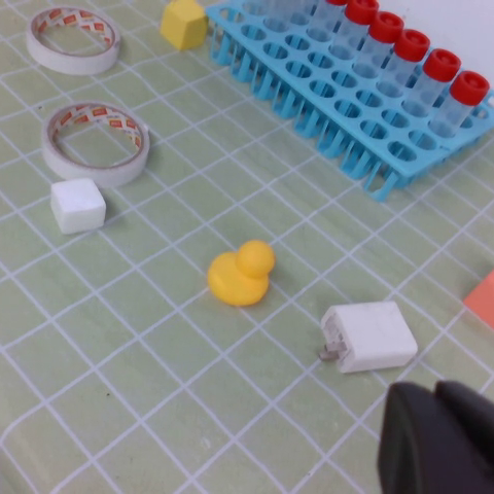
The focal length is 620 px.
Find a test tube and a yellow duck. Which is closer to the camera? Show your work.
Test tube: pixel (443, 64), depth ≈ 57.3 cm
Yellow duck: pixel (239, 282), depth ≈ 46.1 cm
Depths: 46.1 < 57.3
Closer: yellow duck
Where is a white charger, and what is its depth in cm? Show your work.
Position in the image: (369, 337)
Edges: (327, 340), (410, 331)
Size in pixels = sqrt((410 - 327)^2 + (340 - 331)^2) = 83 px
Actual size ≈ 5.9 cm
Distance from the camera = focal length * actual size / size in pixels = 620 * 5.9 / 83 = 44.1 cm
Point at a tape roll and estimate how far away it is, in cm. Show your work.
Position in the image: (72, 64)
Edges: (27, 41), (119, 41)
Size in pixels = 119 - 27 = 92 px
Actual size ≈ 9.1 cm
Distance from the camera = focal length * actual size / size in pixels = 620 * 9.1 / 92 = 61.3 cm
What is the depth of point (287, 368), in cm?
45.0
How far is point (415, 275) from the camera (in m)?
0.536
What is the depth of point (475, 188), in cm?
62.6
